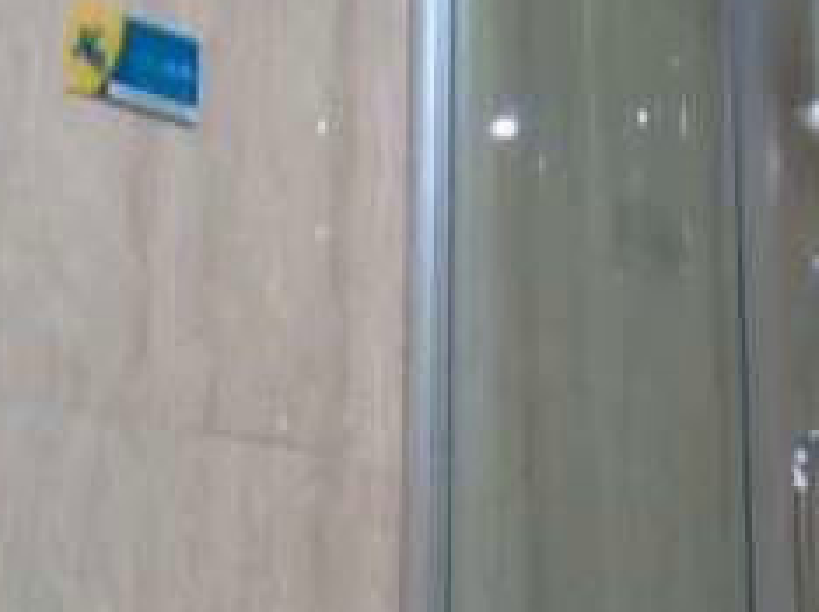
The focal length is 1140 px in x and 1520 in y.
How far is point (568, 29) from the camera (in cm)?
108.1
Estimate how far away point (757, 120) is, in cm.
84.0
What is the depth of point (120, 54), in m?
1.001
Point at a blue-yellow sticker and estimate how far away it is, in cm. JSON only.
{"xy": [131, 61], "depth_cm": 100.5}
